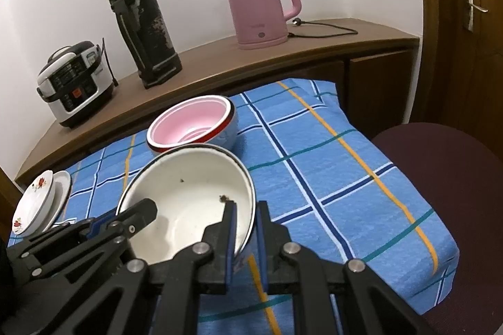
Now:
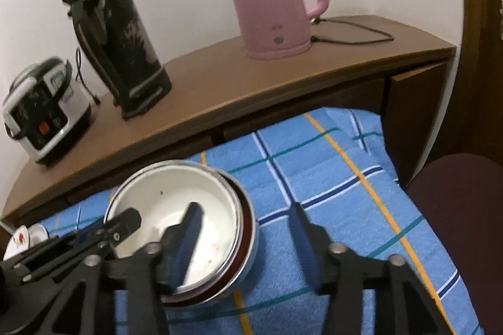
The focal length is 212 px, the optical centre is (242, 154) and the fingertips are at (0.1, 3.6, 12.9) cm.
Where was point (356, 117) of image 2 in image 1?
[315, 83]
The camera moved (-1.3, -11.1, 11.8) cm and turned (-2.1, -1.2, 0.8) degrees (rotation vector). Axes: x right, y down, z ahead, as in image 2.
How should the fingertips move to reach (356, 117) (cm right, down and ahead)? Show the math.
Same point in image 1: (315, 83)
Lens distortion: too large to triangulate
Estimated depth ≈ 28.9 cm
Right of the camera ≈ 17.6 cm
Down from the camera ≈ -5.8 cm
Offset = (right, down, depth) - fingertips = (17.6, -5.8, 28.9) - (0.1, 3.6, 12.9) = (17.5, -9.4, 16.0) cm
Between the fingers? no
